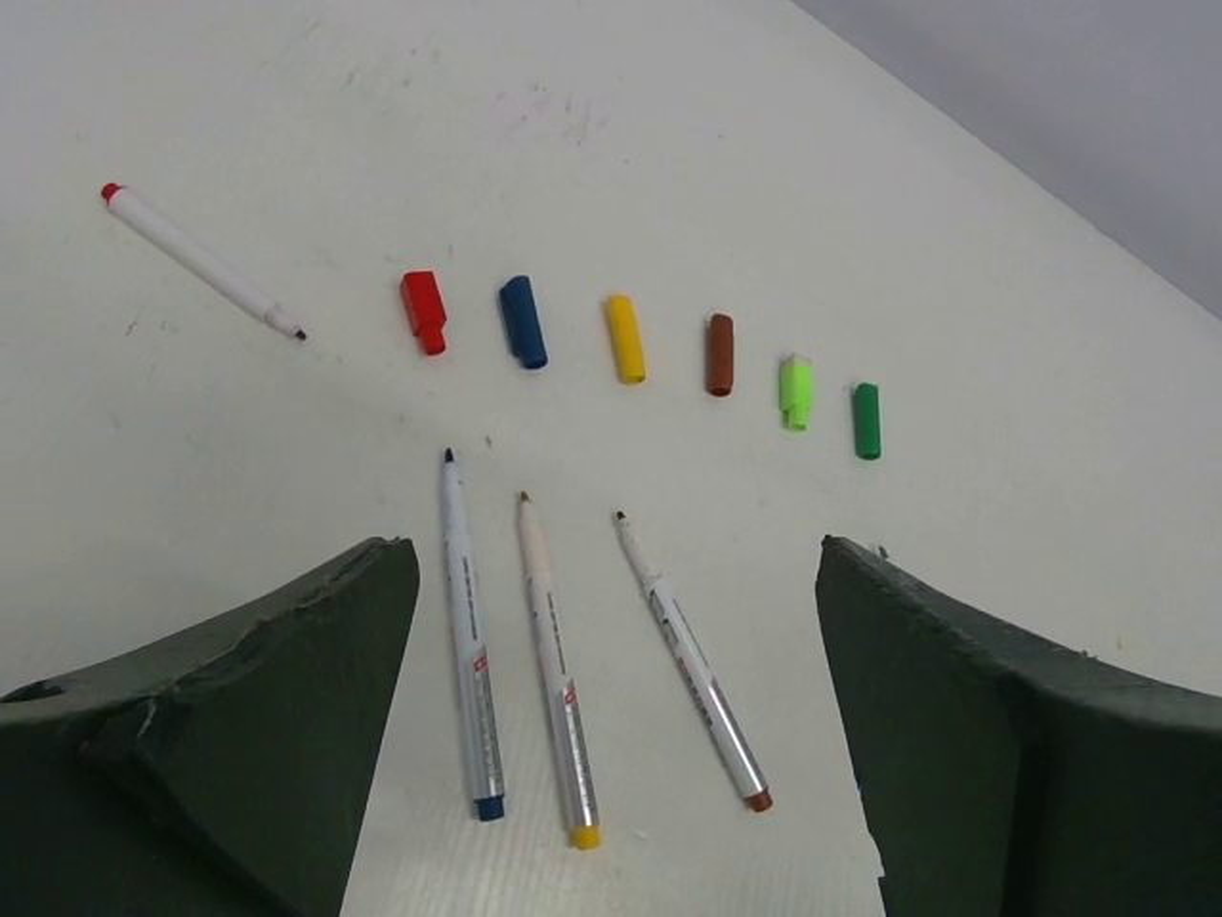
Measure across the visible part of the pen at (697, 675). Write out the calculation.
Physical size ≈ 13.2 cm
Opposite edges: (618, 512), (764, 811)
Size in the image = sqrt((764 - 618)^2 + (811 - 512)^2) = 333 px
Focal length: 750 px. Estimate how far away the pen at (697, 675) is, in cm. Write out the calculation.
Distance from the camera = focal length * physical size / size in the image = 750 * 13.2 / 333 = 29.7 cm
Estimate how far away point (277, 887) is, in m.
0.092
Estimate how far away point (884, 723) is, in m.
0.111
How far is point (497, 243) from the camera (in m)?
0.344
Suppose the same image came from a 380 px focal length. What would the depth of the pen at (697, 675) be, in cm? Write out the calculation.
Distance from the camera = focal length * physical size / size in the image = 380 * 13.2 / 333 = 15.1 cm
